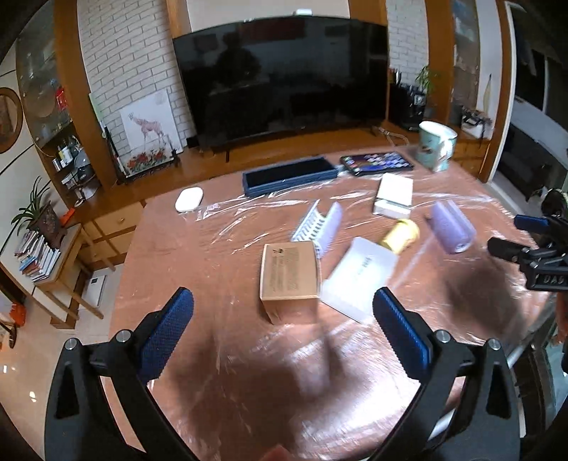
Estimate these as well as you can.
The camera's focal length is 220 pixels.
measured depth of the table at column 248, row 390 (centimetres) = 15.4
pixel column 319, row 376 vs pixel column 360, row 277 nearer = pixel column 319, row 376
pixel column 336, row 233 distance from viewpoint (centimetres) = 27.2
closest between pixel column 126, row 121 and pixel column 224, row 64 = pixel column 224, row 64
depth excess of pixel column 392, row 162 over pixel column 435, row 306 (centimetres) = 19.0
Euclidean distance the table at column 248, row 390 to pixel column 360, row 277 (centimetres) = 14.9
